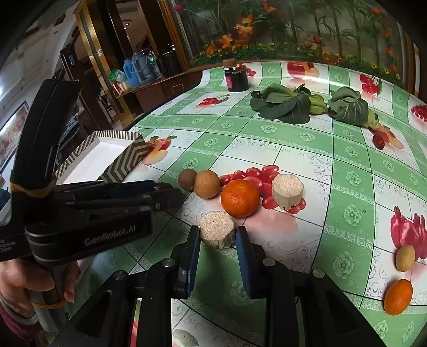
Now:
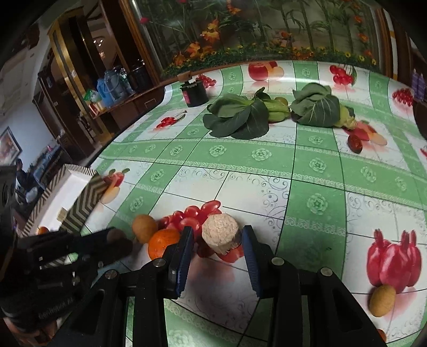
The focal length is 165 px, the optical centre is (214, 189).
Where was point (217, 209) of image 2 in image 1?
[277, 171]
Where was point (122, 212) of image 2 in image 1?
[173, 171]
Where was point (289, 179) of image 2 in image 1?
[331, 158]
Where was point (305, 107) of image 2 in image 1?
[340, 106]
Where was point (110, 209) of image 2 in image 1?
[156, 169]
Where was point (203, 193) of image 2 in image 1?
[262, 159]
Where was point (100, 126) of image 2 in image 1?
[122, 106]
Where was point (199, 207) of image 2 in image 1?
[260, 169]
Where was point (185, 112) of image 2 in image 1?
[228, 95]
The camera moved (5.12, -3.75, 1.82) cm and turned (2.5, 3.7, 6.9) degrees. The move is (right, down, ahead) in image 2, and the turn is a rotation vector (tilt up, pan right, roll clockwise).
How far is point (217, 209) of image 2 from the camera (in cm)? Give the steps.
Same point in image 1: (277, 171)
Lens distortion: small
Corrected for the turn = (277, 171) rotated by (-2.5, -3.7, -6.9) degrees = (263, 172)
Disparity in x = 263 - 217 = 46 px
Pixels from centre = 263 - 214 = 49 px
Depth = (focal length × move right - pixels from centre × move ahead) / disparity = (165 × 5.12 - 49 × 1.82) / 46 = (844.8 - 89.18) / 46 = 755.62 / 46 = 16.4 cm
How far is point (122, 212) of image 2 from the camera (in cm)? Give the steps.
Same point in image 1: (173, 171)
Lens distortion: too large to triangulate
Depth ≈ 18.9 cm
